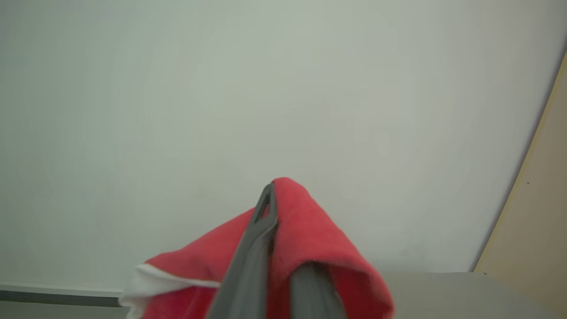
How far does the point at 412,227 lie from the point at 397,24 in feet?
2.414

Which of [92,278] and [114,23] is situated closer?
[114,23]

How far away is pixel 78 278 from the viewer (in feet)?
2.084

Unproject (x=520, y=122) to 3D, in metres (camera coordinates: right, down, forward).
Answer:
(0.993, -0.226, 0.843)

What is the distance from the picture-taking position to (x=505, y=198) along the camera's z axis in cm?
95.3

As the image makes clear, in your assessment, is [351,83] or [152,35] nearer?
[152,35]

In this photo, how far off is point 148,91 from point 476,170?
1213 millimetres

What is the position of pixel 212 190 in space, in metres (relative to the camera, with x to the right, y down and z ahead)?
(-0.215, 0.043, 0.663)

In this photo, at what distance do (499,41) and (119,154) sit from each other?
4.256 feet

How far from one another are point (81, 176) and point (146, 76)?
0.326 meters

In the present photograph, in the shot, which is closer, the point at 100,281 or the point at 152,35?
the point at 152,35

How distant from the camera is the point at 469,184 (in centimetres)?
87.5

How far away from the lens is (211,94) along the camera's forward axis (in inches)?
23.47

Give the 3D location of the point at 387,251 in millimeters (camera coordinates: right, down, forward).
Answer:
(430, 305, 872)

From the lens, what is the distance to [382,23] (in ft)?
2.103

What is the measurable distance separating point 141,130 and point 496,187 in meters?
1.390

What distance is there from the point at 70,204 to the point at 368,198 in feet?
3.045

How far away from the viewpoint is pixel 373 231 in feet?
2.720

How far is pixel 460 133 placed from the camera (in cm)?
79.3

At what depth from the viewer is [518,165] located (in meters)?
0.913

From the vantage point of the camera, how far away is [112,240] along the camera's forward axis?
24.88 inches
